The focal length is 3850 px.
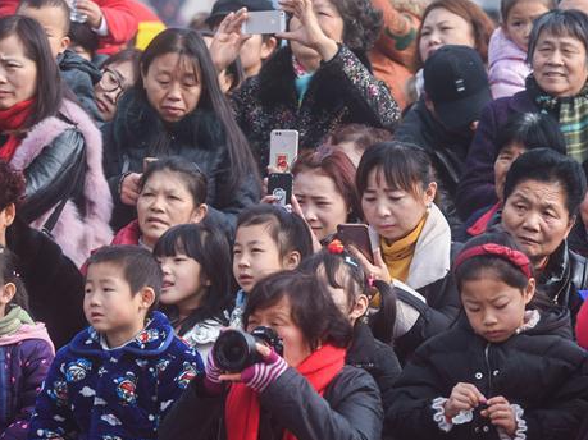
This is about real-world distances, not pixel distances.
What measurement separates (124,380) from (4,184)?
5.02 ft

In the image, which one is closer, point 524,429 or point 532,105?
point 524,429

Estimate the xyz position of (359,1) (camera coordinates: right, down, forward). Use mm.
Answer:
(243, -813, 14314)

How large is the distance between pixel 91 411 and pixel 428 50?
17.8ft

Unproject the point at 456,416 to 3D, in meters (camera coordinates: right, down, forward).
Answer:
(0.43, 0.52, 10.15)

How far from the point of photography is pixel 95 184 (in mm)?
12803

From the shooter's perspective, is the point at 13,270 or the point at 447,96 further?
the point at 447,96

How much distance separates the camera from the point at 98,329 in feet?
34.9

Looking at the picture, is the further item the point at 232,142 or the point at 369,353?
the point at 232,142

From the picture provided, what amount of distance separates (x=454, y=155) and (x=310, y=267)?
3757 mm

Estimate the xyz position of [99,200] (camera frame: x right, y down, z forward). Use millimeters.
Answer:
(-647, -66, 12811)

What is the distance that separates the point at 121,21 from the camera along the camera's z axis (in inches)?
622

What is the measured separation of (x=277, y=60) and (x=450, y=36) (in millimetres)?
1770

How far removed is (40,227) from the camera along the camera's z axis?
41.0ft

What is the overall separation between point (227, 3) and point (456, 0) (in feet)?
3.12

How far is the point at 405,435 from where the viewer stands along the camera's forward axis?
33.9ft

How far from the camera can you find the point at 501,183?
495 inches

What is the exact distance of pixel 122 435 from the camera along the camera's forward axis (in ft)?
34.4

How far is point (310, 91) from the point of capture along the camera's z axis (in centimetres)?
1378

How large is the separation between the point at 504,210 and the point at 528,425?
1.42m

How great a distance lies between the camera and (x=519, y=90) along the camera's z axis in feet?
48.0
